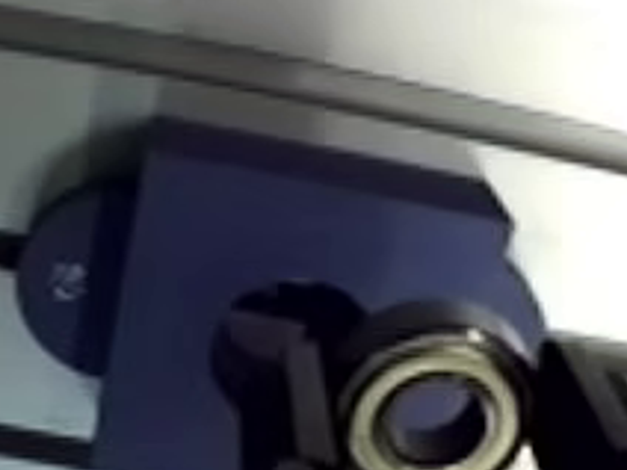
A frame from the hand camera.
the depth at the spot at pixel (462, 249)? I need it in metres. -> Approx. 0.227 m.
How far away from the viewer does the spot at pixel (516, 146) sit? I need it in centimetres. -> Approx. 24.8 cm.
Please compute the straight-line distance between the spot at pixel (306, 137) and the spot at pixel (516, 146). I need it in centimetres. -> Approx. 4.7 cm.
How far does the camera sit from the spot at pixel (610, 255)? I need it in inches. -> Approx. 10.2 in.
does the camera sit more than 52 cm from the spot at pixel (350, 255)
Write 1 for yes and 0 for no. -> 0
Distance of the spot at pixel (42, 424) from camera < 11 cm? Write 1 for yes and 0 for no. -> 0
